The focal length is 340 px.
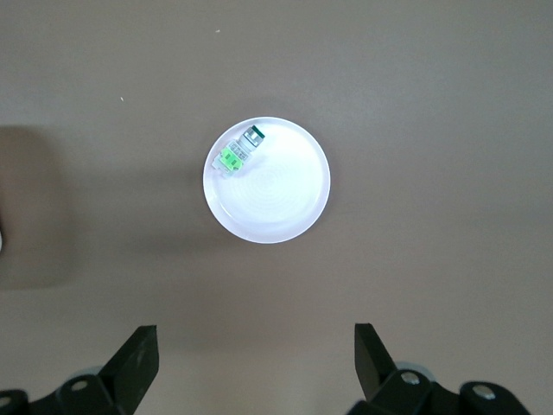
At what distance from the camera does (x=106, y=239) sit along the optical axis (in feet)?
1.721

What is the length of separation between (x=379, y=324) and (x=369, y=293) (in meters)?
0.060

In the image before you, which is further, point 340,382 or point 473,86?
point 340,382

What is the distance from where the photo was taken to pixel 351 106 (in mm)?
477

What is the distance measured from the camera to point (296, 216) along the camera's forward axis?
1.661ft

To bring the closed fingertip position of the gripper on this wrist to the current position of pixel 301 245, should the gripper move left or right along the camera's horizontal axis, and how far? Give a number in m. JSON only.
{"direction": "right", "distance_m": 0.046}

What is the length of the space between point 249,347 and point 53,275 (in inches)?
13.47

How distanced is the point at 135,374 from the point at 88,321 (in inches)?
20.50

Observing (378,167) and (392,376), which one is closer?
(392,376)

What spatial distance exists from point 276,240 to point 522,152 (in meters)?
0.387

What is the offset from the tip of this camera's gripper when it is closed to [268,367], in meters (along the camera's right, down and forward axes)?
(-0.007, 0.213, 0.408)

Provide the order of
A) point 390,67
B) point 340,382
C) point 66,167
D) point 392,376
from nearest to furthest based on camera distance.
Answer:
point 392,376
point 390,67
point 66,167
point 340,382

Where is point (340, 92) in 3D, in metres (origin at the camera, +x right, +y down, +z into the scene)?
(0.088, -0.164, 0.473)

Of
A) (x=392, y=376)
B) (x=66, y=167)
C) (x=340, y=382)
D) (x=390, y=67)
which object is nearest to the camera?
(x=392, y=376)

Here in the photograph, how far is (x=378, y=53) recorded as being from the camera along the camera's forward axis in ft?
1.513

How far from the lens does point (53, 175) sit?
0.503 meters

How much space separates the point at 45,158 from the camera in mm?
497

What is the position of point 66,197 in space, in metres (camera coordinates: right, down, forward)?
(-0.327, -0.017, 0.510)

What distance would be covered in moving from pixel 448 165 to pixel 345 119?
0.169m

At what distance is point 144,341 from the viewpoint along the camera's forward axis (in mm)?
134

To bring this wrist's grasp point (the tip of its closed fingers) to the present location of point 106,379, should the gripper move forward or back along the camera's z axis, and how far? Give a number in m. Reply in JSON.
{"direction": "back", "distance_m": 0.052}

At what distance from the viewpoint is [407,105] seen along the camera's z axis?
47.6cm

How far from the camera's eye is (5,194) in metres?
0.510

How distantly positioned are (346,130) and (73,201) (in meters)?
0.427

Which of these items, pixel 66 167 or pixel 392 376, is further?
pixel 66 167

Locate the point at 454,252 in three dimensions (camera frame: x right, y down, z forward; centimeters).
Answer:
(27.6, 6.8, 52.3)

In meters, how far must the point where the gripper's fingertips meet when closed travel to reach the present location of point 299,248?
0.363
